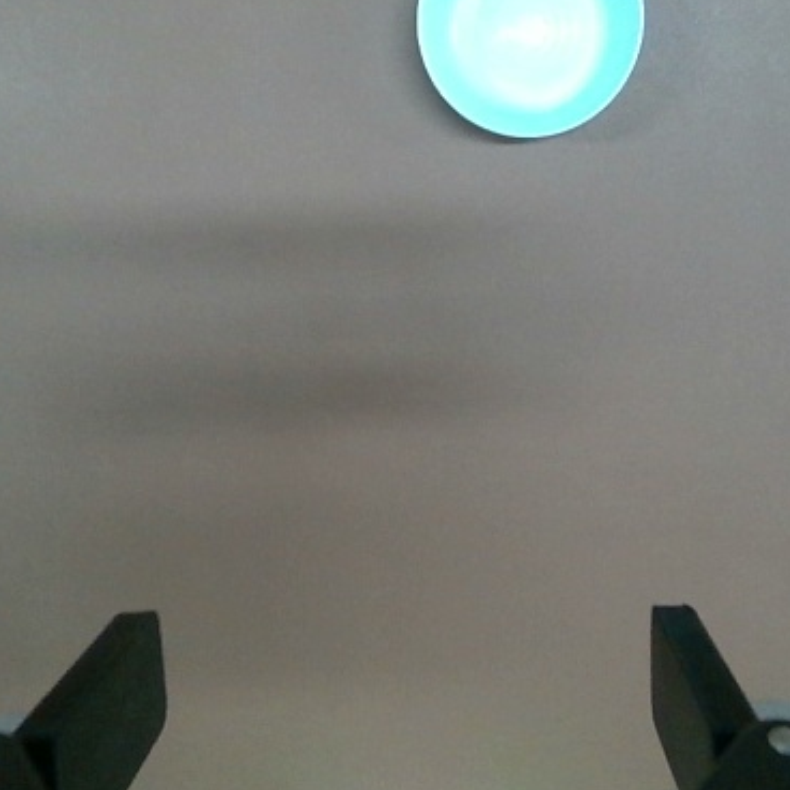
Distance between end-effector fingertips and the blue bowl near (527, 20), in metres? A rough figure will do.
roughly 0.40 m
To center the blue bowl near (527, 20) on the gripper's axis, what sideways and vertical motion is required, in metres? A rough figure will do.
right: 0.05 m, up: 0.20 m
